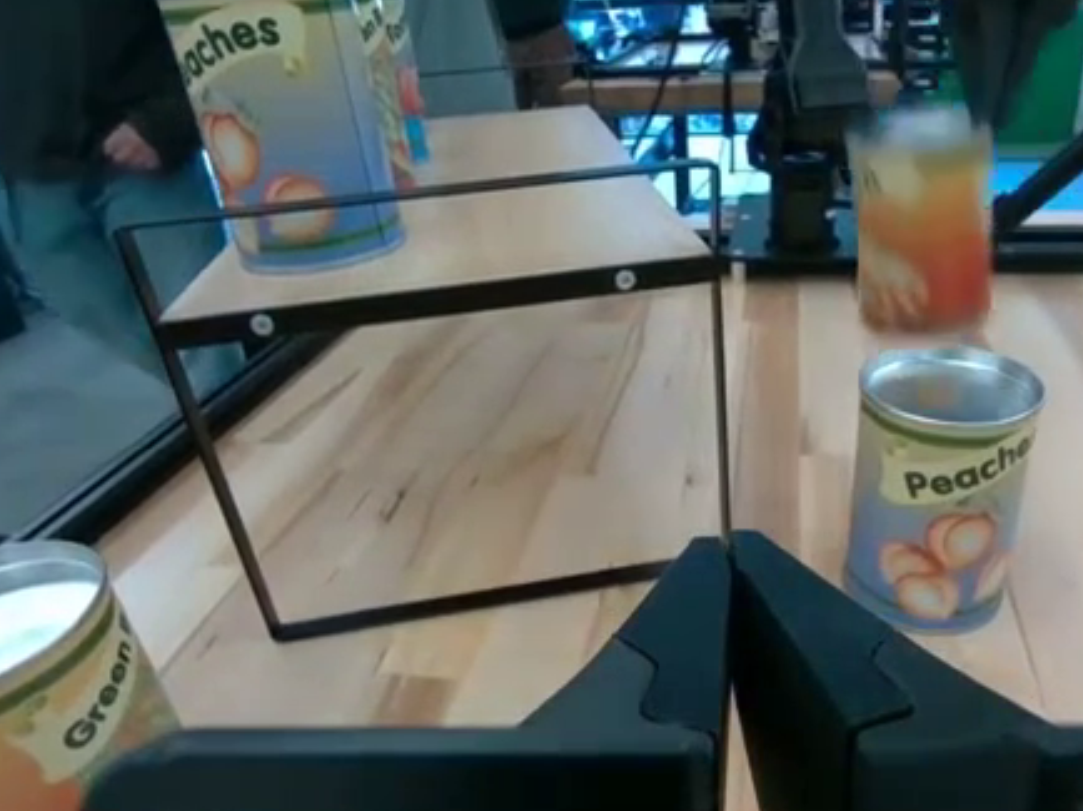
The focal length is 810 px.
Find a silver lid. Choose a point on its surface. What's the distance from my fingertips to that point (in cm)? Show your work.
Where the fingertips would meet: at (721, 568), depth: about 11.0 cm
Silver lid: at (956, 393), depth: about 31.3 cm
Ahead = object depth - fingertip depth = 31.3 - 11.0 = 20.3 cm
Right of the fingertips: about 11.0 cm
Down from the fingertips: about -3.2 cm
Total distance = sqrt(ahead^2 + right^2 + down^2) = sqrt(20.3^2 + 11.0^2 + (-3.2)^2) = 23.3 cm
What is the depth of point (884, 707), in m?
0.061
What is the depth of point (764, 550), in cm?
9.9
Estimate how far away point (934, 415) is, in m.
0.308
